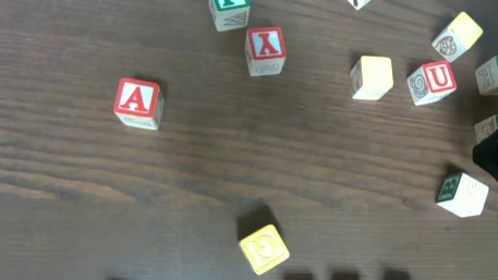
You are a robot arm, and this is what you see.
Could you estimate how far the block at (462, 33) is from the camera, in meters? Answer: 0.349 m
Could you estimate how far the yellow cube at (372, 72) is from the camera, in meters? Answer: 0.321 m
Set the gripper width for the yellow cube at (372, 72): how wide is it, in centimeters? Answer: 3.8 cm
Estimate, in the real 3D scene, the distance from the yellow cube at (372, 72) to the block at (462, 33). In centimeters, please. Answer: 11.2 cm
